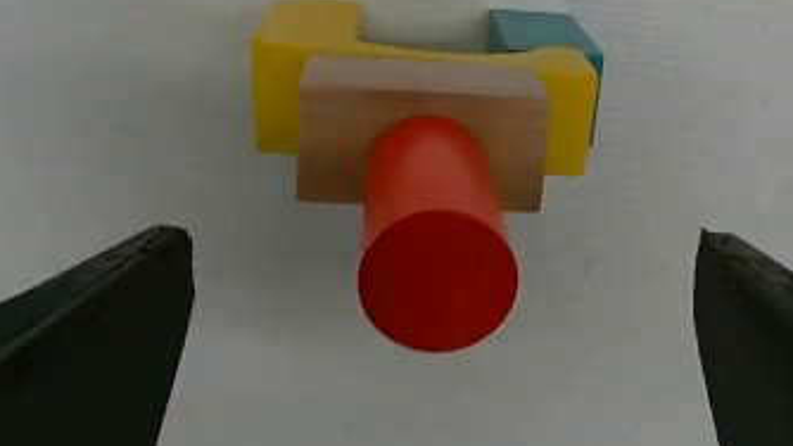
In the image, should the yellow block near (302, 29) move up or down to reach the red cylinder?
Answer: down
compared to the red cylinder, is the yellow block near (302, 29) closer to or farther from the camera?
Answer: farther
If the red cylinder stays put, which way does the yellow block near (302, 29) go to reach it, right or left?
Answer: right
In the camera image, which side of the gripper is the tan block near (354, 100) on: left or right?
Answer: left
